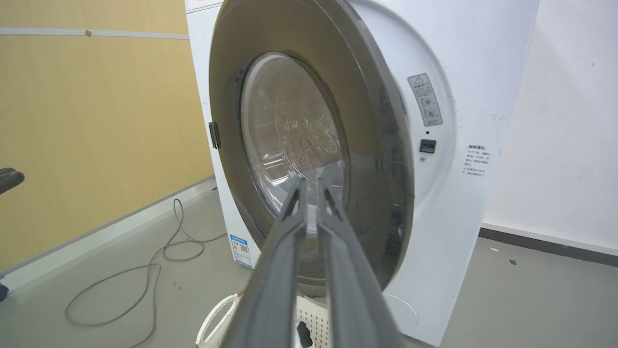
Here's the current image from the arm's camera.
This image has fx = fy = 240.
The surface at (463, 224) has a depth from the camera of 379 millimetres.
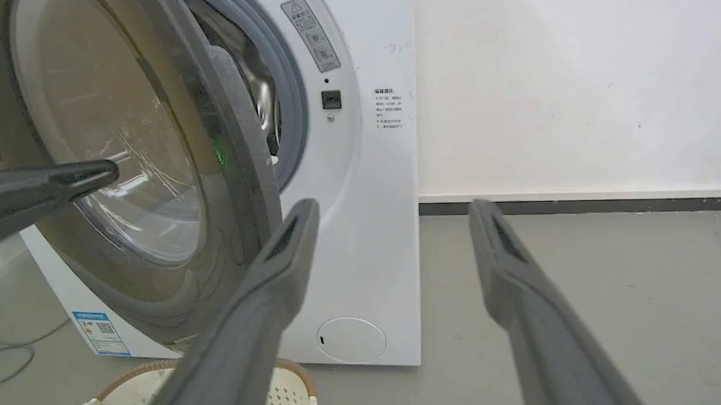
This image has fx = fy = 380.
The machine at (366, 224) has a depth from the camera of 500 millimetres.
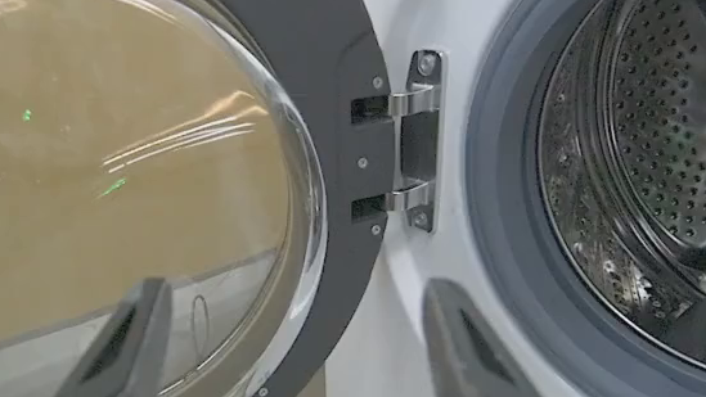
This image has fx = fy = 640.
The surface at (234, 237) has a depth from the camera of 381 millimetres.
